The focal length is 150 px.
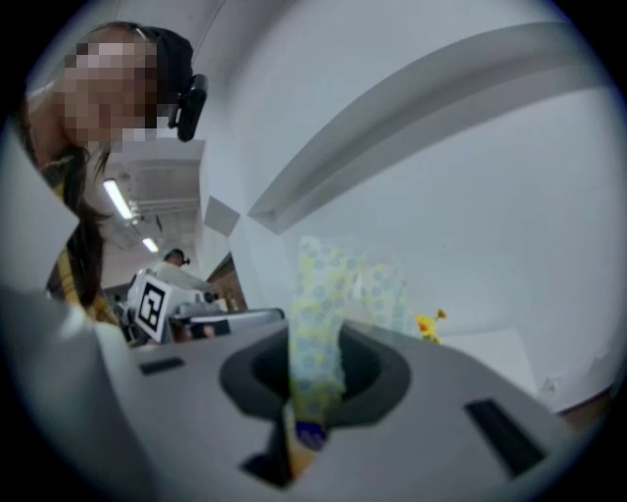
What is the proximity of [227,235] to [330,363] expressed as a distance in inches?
44.35

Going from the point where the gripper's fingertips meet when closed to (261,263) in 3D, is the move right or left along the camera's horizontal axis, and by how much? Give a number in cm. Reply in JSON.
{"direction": "left", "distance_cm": 28.4}

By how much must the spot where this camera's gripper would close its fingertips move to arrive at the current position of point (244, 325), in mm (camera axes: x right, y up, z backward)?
(-70, -29, -31)

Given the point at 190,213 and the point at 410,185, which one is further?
the point at 190,213

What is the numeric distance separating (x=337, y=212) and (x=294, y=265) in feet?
1.291

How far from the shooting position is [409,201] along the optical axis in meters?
0.377

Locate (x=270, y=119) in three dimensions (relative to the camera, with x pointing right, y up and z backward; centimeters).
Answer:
(-19.3, 54.7, -49.2)

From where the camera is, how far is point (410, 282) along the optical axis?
1.363 feet

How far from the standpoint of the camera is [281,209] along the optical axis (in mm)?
779

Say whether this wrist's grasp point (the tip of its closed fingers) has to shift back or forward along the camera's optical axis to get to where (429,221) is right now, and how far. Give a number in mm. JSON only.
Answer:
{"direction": "forward", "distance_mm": 245}

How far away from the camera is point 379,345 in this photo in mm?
64

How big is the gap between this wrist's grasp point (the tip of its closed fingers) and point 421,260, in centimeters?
42.4

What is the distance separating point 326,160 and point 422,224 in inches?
15.97

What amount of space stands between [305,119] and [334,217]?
14.08 inches

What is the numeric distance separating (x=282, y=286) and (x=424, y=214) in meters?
0.724

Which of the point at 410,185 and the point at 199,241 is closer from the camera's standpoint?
the point at 410,185

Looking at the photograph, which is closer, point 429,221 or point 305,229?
point 429,221

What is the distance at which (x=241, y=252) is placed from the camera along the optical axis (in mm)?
823

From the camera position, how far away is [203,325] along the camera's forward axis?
0.126 meters

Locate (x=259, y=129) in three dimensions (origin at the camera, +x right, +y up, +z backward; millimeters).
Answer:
(-271, 559, -561)

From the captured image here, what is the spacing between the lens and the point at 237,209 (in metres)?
0.727

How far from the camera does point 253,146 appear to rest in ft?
2.021

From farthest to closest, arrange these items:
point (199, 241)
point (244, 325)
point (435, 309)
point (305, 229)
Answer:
point (199, 241) → point (305, 229) → point (435, 309) → point (244, 325)

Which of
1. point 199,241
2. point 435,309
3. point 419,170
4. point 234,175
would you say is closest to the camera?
point 419,170

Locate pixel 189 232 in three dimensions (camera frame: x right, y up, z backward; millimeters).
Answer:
(-3082, 374, -2923)

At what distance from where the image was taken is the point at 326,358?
3.31 inches

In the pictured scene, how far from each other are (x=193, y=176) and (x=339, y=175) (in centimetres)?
237.8
